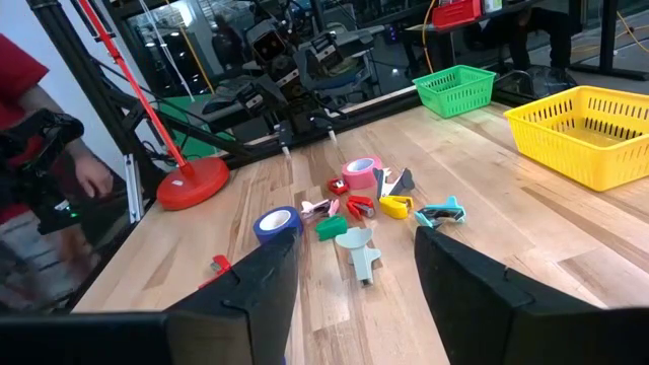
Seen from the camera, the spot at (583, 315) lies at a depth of 0.044 metres.
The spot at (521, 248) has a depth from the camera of 0.294 metres.
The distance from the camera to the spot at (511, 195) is 0.365 metres.
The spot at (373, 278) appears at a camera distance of 0.319 metres.
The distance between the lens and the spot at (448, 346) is 0.084 metres.
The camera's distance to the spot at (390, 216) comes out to 0.398 metres.
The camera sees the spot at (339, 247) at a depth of 0.377 metres.
